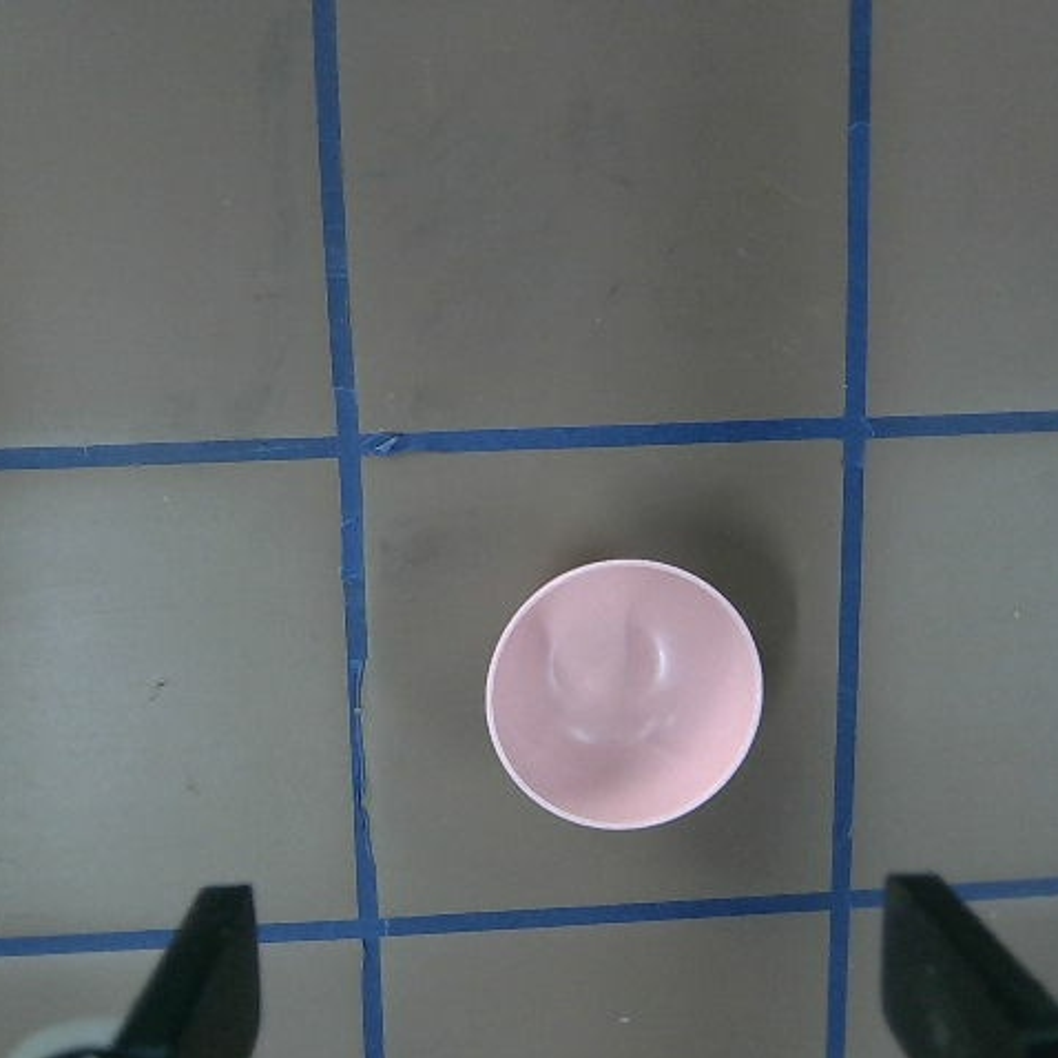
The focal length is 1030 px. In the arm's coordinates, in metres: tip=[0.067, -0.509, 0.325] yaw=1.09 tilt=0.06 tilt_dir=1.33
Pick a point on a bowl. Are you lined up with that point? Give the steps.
Bowl: at (627, 673)
Going straight down, the gripper lands at: (479, 596)
Offset right in the image: about 0.070 m
Offset up in the image: about -0.040 m
Image right, in the arm's axes = (cos(yaw), sin(yaw)) = (cos(1.09), sin(1.09)) = (0.462, 0.887)
Image up, in the arm's axes = (-sin(yaw), cos(yaw)) = (-0.887, 0.462)
Move = offset right * image right + offset up * image up = 0.070 * (0.462, 0.887) + (-0.040) * (-0.887, 0.462) = (0.068, 0.044) m
Goal = tip + move = (0.067, -0.509) + (0.068, 0.044) = (0.135, -0.465) m
Distance to move = sqrt(0.068^2 + 0.044^2) = 0.081 m
Lined up (within 0.02 m)? 0.081 >= 0.02, so no
